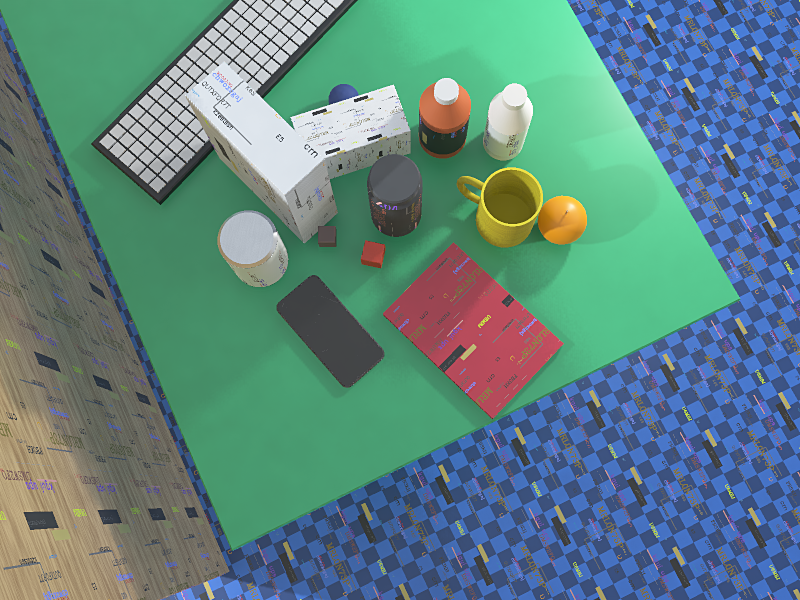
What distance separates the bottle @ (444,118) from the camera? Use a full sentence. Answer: The depth of the bottle @ (444,118) is 114 centimetres.
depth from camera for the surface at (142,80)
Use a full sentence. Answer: The surface at (142,80) lies at roughly 129 centimetres from the camera.
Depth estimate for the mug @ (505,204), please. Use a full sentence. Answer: In this image, the depth of the mug @ (505,204) is roughly 124 centimetres.
